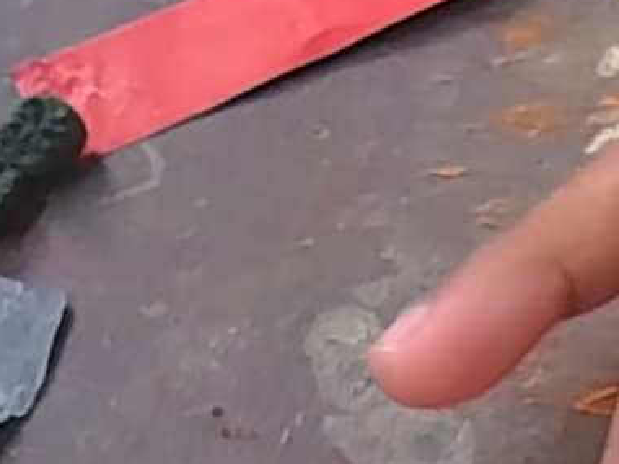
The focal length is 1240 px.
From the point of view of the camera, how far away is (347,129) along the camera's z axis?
0.584ft

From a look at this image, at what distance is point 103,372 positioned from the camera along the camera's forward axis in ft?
0.520

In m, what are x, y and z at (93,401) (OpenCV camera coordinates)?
(-0.027, 0.021, 0.156)

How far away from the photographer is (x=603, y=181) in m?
0.142

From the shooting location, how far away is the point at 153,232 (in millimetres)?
170

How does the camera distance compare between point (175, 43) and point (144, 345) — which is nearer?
point (144, 345)

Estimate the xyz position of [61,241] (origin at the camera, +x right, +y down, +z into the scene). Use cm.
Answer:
(-3.4, 0.1, 17.0)

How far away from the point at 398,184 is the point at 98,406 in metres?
0.051

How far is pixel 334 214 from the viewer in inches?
6.70

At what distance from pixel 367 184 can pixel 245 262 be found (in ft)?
0.067

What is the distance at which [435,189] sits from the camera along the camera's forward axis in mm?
172

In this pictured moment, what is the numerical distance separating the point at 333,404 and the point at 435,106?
4.9 cm

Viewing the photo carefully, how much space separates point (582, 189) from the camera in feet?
0.466

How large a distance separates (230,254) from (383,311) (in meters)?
0.022

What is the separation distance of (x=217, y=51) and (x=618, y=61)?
60 millimetres

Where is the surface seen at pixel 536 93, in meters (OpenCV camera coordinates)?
(0.033, -0.020, 0.181)

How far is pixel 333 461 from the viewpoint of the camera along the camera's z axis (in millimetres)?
151

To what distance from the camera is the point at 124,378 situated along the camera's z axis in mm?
158
